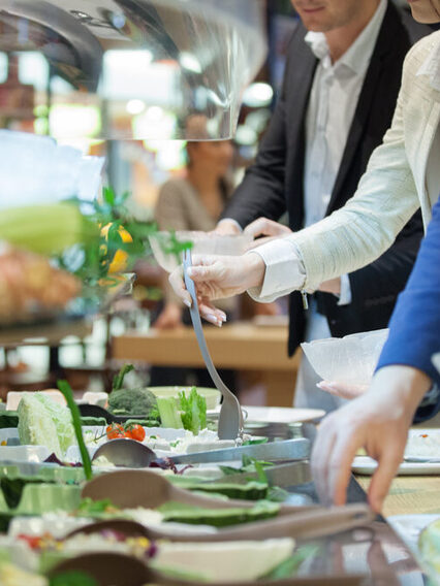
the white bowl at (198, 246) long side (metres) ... 0.16
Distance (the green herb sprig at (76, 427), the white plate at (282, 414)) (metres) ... 1.07
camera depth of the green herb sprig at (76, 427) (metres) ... 1.63
